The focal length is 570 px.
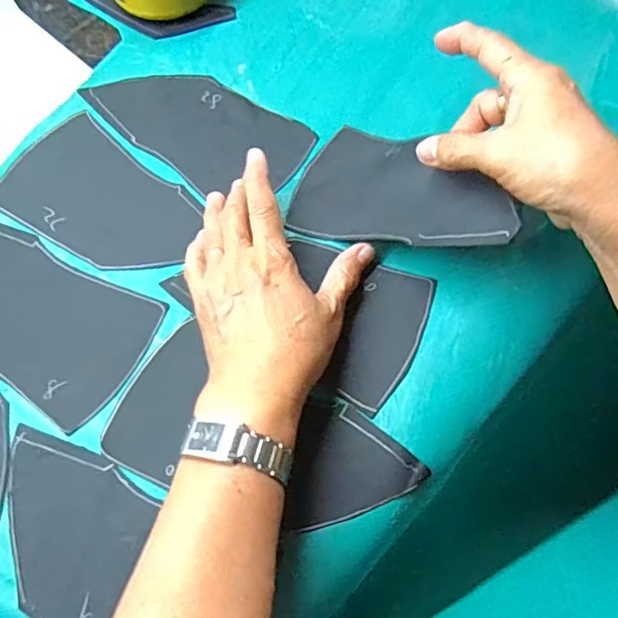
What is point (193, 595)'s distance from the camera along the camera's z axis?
0.800ft

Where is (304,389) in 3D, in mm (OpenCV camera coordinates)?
(-3, 44, 311)

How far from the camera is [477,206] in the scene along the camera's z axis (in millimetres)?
335

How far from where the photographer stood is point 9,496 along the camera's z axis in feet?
1.084

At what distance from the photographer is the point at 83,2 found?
18.76 inches

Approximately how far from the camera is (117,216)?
1.319ft

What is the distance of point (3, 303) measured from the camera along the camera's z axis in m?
0.375

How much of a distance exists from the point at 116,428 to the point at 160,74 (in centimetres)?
27.4

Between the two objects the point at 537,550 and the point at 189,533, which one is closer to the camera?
the point at 189,533

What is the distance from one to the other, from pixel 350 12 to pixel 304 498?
0.381 meters

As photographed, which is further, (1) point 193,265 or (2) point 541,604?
(2) point 541,604

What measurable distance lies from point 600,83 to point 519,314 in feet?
0.635

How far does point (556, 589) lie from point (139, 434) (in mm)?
322

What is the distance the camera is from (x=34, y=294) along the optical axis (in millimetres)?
377

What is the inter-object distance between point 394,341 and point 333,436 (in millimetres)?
71

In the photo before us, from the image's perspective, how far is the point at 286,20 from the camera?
0.467 m

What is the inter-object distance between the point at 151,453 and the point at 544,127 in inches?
11.29

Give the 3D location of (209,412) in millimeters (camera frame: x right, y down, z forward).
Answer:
(-52, 54, 294)

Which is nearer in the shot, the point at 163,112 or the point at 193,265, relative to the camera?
the point at 193,265

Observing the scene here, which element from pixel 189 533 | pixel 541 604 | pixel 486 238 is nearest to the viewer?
pixel 189 533

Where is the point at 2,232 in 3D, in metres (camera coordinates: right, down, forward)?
(-0.210, -0.053, 0.388)

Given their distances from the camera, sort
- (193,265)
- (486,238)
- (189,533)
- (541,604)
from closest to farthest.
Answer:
1. (189,533)
2. (486,238)
3. (193,265)
4. (541,604)

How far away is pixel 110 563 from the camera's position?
12.44 inches
